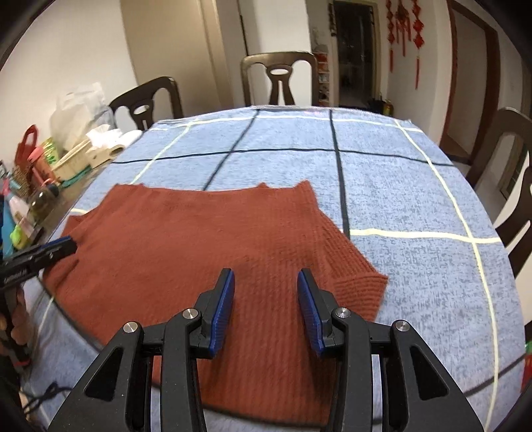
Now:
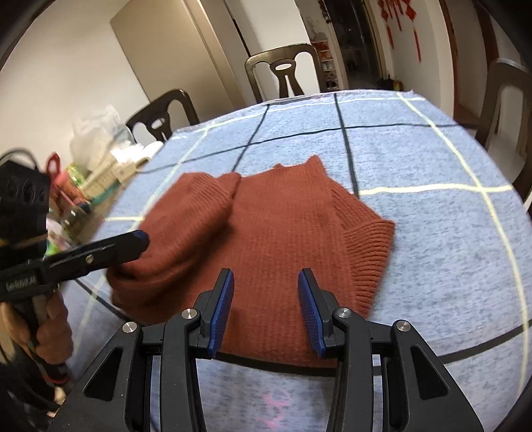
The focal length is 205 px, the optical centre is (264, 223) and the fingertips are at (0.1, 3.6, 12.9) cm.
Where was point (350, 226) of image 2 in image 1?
[340, 275]
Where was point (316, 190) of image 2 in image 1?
[304, 225]
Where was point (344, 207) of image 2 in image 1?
[334, 250]
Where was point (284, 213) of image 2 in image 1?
[268, 250]
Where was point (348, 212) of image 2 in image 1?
[338, 257]
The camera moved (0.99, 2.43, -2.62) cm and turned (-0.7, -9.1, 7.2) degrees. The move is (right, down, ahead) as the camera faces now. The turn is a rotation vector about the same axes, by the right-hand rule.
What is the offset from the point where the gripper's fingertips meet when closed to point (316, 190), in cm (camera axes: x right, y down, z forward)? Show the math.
Same point in image 1: (304, 225)
Lens distortion: small
Without the rotation = (304, 225) rotated by (0.7, 9.1, -7.2) degrees = (339, 215)
Shift in y = 215 - 190 = 25 px
Pixels from centre = 215 - 223 = -8 px
Depth = (focal length · move down - pixels from centre · move ahead) / shift = (205 · 2.43 - (-8) · (-2.62)) / 25 = (498.15 - 20.96) / 25 = 477.19 / 25 = 19.1 cm
Right of the camera ≈ 5.0 cm
Down from the camera ≈ -3.1 cm
Offset = (right, down, depth) - fingertips = (5.0, -3.1, 19.1) - (0.1, 3.6, 12.9) = (4.9, -6.7, 6.2) cm
If I closed now, would that point be between the fingertips? no
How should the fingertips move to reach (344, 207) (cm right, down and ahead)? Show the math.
Same point in image 1: (334, 250)
Lens distortion: small
Without the rotation = (334, 250) rotated by (0.7, 9.1, -7.2) degrees = (376, 238)
Shift in x = 376 - 344 = 32 px
Pixels from centre = 376 - 264 = 112 px
Depth = (focal length · move right - pixels from centre · move ahead) / shift = (205 · 0.99 - 112 · (-2.62)) / 32 = (202.95 - (-293.44)) / 32 = 496.39 / 32 = 15.5 cm
Right of the camera ≈ 6.5 cm
Down from the camera ≈ -1.3 cm
Offset = (right, down, depth) - fingertips = (6.5, -1.3, 15.5) - (0.1, 3.6, 12.9) = (6.4, -4.9, 2.6) cm
If I closed now, would that point be between the fingertips? no
